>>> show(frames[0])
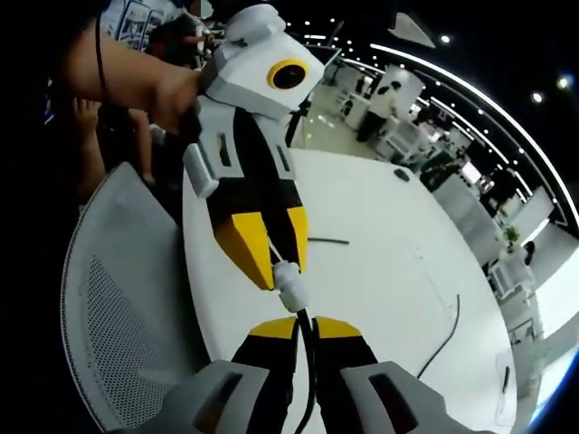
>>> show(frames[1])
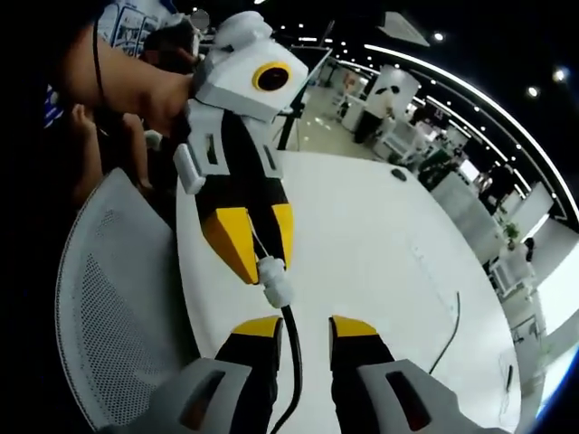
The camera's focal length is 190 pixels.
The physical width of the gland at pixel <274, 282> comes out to 15 millimetres.
